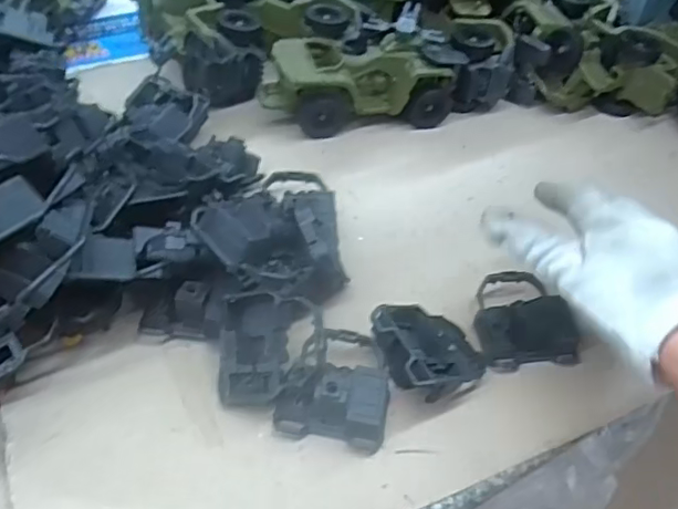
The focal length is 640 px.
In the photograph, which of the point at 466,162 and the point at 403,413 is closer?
the point at 403,413

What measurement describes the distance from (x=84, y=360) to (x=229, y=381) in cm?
10.0

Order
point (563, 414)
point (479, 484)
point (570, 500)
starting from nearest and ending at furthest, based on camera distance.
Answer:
point (479, 484), point (563, 414), point (570, 500)

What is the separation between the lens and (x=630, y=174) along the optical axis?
2.075 ft

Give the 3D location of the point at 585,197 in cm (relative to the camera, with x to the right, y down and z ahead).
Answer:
(16.4, -3.8, 42.4)

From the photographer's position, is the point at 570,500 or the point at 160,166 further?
the point at 570,500

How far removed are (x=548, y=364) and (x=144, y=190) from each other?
308 mm

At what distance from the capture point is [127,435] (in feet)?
1.26

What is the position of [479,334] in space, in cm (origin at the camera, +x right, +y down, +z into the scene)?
(10.2, 5.8, 46.2)

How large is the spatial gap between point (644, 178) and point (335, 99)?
0.31 meters

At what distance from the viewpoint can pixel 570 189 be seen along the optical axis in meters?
0.44

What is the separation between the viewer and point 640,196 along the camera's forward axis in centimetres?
60.9

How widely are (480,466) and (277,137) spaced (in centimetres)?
36.2

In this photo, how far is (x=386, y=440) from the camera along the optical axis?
400mm

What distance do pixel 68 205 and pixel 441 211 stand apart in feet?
1.05

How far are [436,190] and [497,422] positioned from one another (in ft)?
0.79

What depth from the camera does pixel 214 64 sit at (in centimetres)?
60.1

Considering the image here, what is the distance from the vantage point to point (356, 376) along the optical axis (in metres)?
0.40

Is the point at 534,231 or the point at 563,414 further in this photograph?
the point at 563,414

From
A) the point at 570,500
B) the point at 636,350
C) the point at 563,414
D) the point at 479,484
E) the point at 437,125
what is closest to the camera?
the point at 636,350

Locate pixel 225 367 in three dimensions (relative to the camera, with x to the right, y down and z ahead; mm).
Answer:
(-73, 73, 409)

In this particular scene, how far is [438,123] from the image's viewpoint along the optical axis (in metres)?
0.66

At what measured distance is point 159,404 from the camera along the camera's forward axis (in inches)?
15.93
